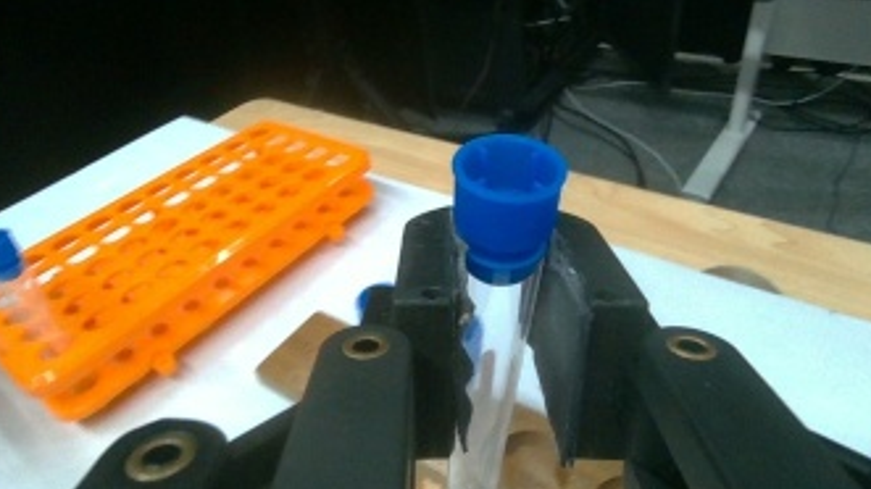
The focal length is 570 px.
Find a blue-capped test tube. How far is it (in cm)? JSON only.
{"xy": [511, 169], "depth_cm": 8.4}
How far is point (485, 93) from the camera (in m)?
1.616
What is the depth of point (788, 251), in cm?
37.5
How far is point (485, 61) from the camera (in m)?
1.542
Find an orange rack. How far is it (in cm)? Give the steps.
Position in the image: (138, 274)
Endpoints: (1, 366), (366, 161)
Apparent size = sqrt((366 - 1)^2 + (366 - 161)^2) = 419 px
Real size: about 23.5 cm
Depth = focal length * real size / apparent size = 570 * 23.5 / 419 = 32.0 cm
